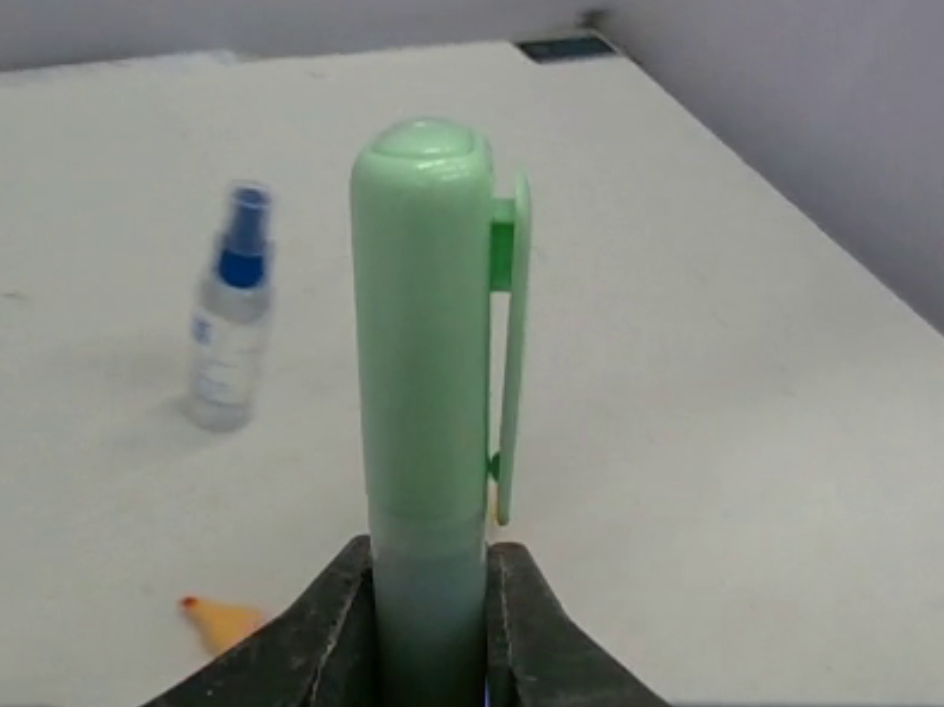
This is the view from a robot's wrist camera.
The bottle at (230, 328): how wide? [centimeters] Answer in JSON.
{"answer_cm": 3.0}
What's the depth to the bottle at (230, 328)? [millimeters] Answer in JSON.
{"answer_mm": 404}
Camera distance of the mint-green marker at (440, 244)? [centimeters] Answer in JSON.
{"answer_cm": 9.2}
